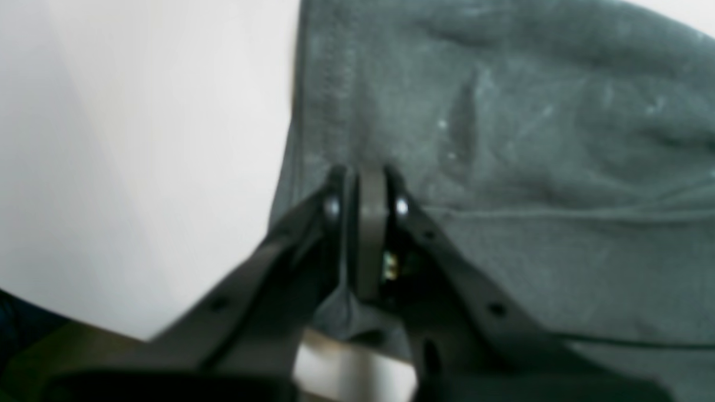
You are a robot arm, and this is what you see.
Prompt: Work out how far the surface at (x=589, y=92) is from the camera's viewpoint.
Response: Roughly 5.0 in from the viewpoint.

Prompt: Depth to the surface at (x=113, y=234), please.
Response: It's about 5.7 in away.

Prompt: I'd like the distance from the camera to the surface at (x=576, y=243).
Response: About 5.1 in.

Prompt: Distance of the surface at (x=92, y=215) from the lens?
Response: Looks like 5.7 in.

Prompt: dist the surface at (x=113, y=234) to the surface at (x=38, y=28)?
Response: Straight line: 3.7 in.

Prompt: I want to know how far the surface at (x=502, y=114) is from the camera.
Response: 5.0 in from the camera.

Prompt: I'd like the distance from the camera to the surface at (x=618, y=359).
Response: 5.1 in or so.

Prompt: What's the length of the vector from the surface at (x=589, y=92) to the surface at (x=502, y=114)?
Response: Roughly 1.4 in in a straight line.

